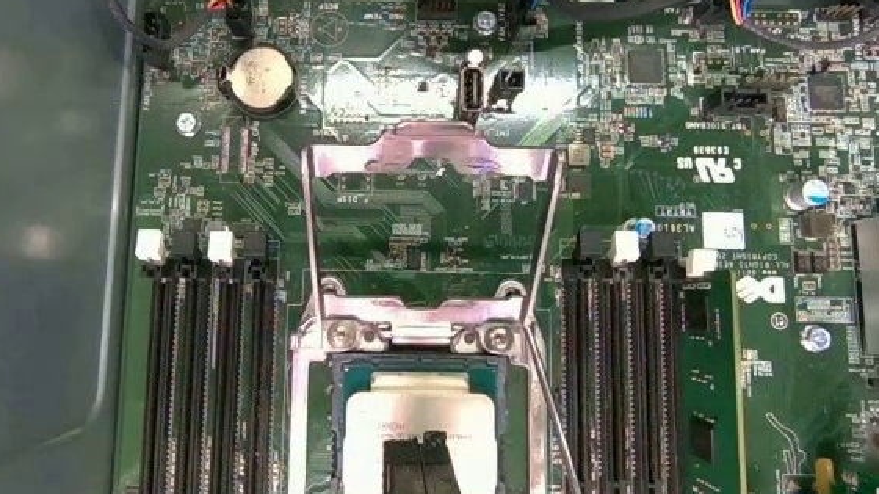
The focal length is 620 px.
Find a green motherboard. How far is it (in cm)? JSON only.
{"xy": [715, 361], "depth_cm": 16.3}
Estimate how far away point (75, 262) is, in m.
0.17
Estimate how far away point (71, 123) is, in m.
0.16
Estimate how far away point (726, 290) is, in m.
0.16
